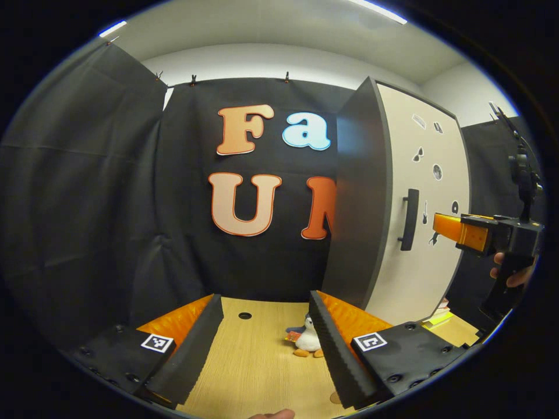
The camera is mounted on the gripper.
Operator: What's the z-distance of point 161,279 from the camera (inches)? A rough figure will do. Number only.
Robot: 28
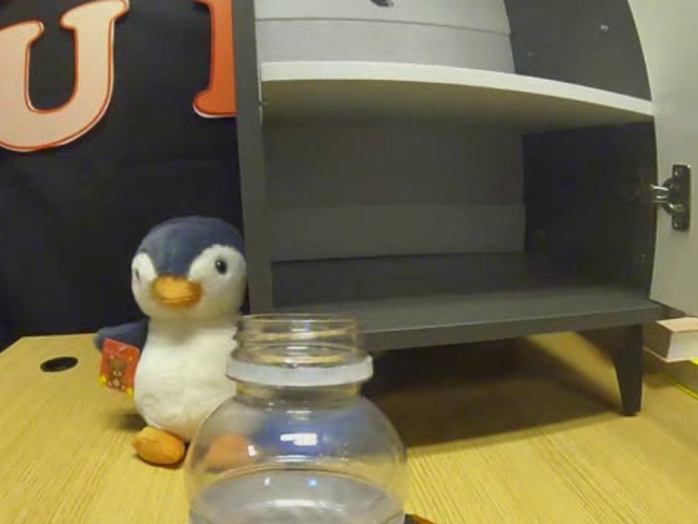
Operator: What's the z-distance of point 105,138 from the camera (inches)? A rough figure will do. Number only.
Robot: 27
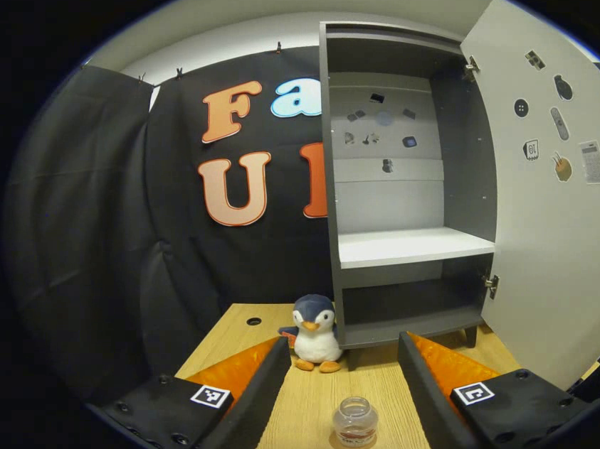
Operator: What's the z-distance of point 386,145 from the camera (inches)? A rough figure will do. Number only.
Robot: 24
